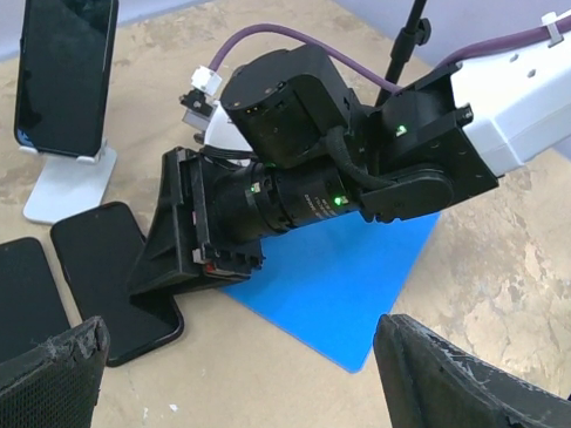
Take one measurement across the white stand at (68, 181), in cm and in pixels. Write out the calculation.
Actual span ~ 6.7 cm
Opposite edges: (41, 172), (103, 193)
Apparent span = sqrt((103 - 41)**2 + (193 - 172)**2) = 65 px
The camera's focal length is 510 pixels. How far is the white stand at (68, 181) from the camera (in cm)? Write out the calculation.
Depth = focal length * actual span / apparent span = 510 * 6.7 / 65 = 52.6 cm
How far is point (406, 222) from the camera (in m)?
0.562
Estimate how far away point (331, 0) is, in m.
0.863
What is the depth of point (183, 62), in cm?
67.1
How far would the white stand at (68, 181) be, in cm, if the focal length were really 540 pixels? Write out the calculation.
Depth = focal length * actual span / apparent span = 540 * 6.7 / 65 = 55.7 cm
